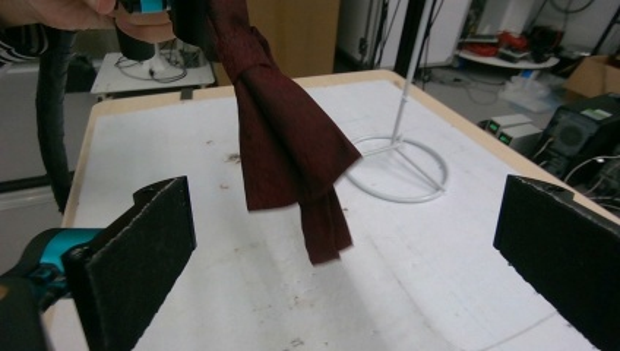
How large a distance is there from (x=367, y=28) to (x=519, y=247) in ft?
7.451

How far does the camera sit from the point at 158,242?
2.81 inches

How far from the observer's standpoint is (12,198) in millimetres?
1208

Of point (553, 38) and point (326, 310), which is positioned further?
point (553, 38)

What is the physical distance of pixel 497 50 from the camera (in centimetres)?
261.9

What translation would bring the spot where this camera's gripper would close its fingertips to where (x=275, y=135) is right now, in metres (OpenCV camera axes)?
(-0.022, -0.022, 0.009)

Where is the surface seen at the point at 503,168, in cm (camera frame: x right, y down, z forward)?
(25.5, -0.8, 41.6)

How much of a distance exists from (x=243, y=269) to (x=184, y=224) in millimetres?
205

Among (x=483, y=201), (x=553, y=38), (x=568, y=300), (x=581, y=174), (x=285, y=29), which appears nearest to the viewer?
(x=568, y=300)

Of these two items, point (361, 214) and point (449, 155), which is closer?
point (361, 214)

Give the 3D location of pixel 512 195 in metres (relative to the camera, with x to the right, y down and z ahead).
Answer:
(0.051, 0.005, 0.079)

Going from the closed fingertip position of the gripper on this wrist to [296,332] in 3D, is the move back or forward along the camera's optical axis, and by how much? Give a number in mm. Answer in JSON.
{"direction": "forward", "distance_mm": 123}

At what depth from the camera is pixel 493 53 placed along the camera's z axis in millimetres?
2627

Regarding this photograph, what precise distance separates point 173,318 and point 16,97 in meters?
2.378

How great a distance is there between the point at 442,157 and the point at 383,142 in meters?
0.080

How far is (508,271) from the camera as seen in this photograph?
0.946 ft

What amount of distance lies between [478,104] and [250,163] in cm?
251.9

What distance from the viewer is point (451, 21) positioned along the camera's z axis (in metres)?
2.268

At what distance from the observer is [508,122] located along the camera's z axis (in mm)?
1672

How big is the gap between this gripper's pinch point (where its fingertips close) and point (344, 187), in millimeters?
259

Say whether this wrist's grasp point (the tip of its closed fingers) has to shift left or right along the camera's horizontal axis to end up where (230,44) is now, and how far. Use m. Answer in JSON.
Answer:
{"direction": "left", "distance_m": 0.041}

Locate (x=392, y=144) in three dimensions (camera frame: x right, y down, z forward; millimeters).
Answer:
(103, -38, 396)

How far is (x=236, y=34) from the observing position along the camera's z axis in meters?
0.127

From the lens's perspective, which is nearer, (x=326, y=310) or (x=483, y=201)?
(x=326, y=310)

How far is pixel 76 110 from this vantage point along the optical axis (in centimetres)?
179.9

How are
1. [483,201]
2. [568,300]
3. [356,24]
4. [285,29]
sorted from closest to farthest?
[568,300], [483,201], [285,29], [356,24]

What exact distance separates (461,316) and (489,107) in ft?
7.753
